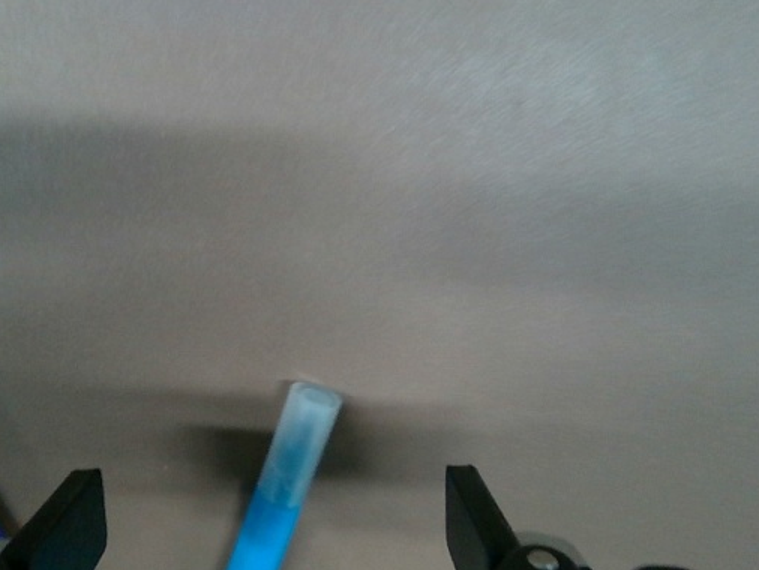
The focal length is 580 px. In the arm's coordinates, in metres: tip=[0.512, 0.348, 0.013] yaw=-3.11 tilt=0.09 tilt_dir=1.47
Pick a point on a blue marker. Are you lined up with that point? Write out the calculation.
Blue marker: at (275, 506)
Where the gripper would land: (277, 466)
Offset right in the image ≈ -0.001 m
Offset up in the image ≈ -0.012 m
Image right, in the arm's axes = (cos(yaw), sin(yaw)) = (cos(-3.11), sin(-3.11)) = (-1.000, -0.032)
Image up, in the arm's axes = (-sin(yaw), cos(yaw)) = (0.032, -1.000)
Move = offset right × image right + offset up × image up = -0.001 × (-1.000, -0.032) + (-0.012) × (0.032, -1.000) = (0.001, 0.012) m
Target = tip + move = (0.512, 0.348) + (0.001, 0.012) = (0.513, 0.360) m
Length of the move = √(0.001² + 0.012²) = 0.012 m
Lined up (within 0.02 m)? 0.012 < 0.02, so yes
